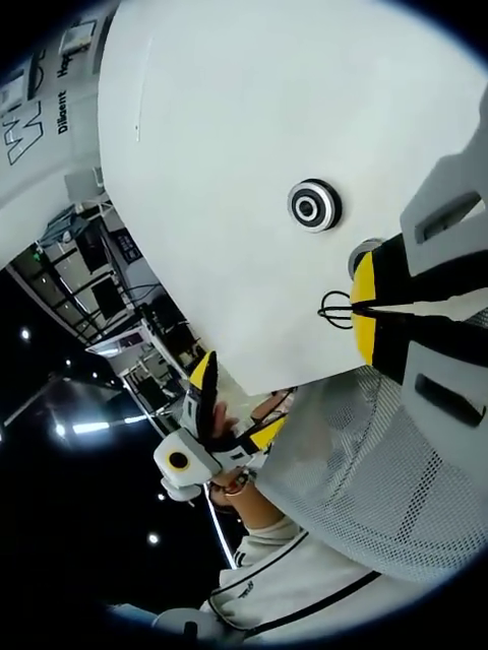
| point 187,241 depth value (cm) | 37.4 |
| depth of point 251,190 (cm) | 19.8 |
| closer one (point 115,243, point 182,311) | point 182,311 |
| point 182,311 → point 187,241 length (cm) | 33.0 |
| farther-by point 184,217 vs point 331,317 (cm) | 11.7 |
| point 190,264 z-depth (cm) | 41.7 |
